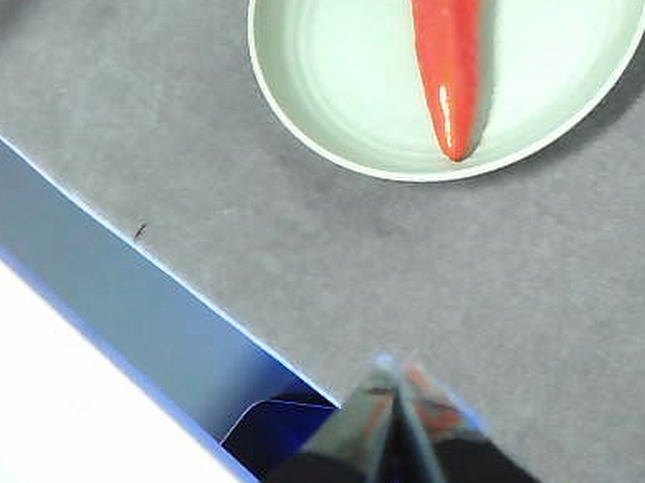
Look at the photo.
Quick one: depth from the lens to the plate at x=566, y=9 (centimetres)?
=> 35.7
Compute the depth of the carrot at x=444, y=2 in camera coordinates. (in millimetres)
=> 351
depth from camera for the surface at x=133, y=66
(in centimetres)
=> 43.9
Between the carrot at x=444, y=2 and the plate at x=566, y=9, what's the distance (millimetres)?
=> 62
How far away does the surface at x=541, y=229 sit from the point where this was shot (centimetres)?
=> 33.3
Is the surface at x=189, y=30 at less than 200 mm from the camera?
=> no
